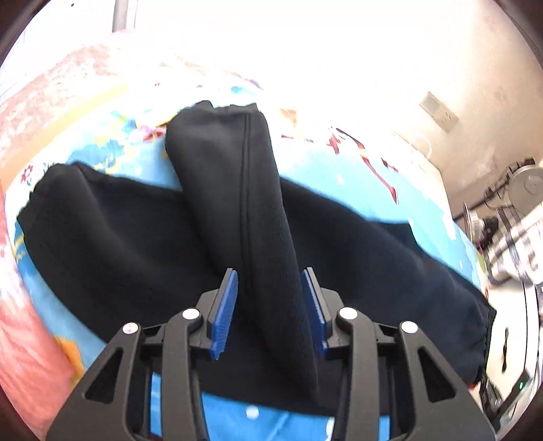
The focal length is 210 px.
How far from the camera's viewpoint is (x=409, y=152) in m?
0.618

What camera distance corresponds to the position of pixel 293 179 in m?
0.310

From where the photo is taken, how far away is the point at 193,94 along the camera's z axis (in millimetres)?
416

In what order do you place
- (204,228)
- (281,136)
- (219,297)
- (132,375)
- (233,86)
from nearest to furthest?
1. (132,375)
2. (219,297)
3. (204,228)
4. (281,136)
5. (233,86)

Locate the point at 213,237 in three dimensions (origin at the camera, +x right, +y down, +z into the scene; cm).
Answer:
(-5.0, 1.1, 18.3)

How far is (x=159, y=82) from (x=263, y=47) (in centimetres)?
46.7

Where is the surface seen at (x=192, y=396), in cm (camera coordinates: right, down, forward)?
(-2.0, 4.5, 3.9)

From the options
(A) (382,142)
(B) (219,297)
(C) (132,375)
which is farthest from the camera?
(A) (382,142)

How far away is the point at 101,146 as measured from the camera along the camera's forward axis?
25.8cm

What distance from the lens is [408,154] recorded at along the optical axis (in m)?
0.597

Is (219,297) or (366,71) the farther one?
(366,71)

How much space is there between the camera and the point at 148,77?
0.434m

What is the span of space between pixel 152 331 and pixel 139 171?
10.25 inches

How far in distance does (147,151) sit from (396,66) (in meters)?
0.819

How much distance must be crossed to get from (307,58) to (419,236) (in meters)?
0.723

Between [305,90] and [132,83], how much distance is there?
1.696ft

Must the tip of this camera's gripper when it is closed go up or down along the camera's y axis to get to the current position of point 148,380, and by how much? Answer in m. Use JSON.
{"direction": "down", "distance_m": 0.018}

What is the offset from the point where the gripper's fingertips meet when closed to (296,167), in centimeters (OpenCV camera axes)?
(4.3, -12.9, 19.7)

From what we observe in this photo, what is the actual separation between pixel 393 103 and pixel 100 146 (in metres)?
0.905

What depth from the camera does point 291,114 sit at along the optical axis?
1.407 ft

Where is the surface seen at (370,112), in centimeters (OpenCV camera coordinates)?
(39.4, -44.1, 66.5)

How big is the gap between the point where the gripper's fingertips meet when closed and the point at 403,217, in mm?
335

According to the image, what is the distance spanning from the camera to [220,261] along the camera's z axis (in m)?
0.179

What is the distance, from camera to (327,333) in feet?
0.222

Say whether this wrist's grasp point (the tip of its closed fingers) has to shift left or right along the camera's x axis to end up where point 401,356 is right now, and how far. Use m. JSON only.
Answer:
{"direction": "right", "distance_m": 0.046}

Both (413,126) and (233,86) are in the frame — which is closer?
(233,86)

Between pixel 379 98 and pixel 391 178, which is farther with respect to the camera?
pixel 379 98
